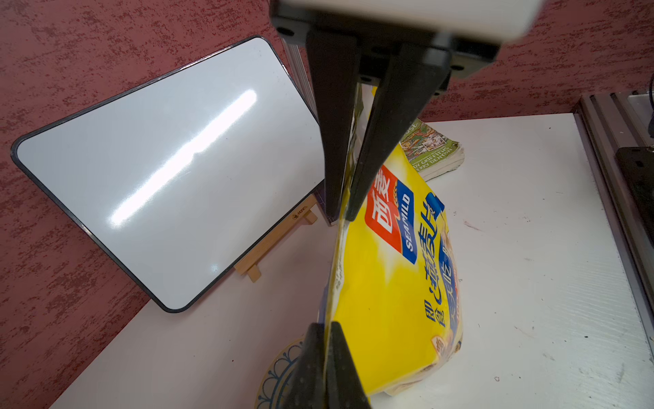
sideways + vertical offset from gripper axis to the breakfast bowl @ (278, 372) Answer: left: 2.1 inches, down: 7.6 inches
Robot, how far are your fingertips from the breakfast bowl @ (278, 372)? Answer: 8.7 inches
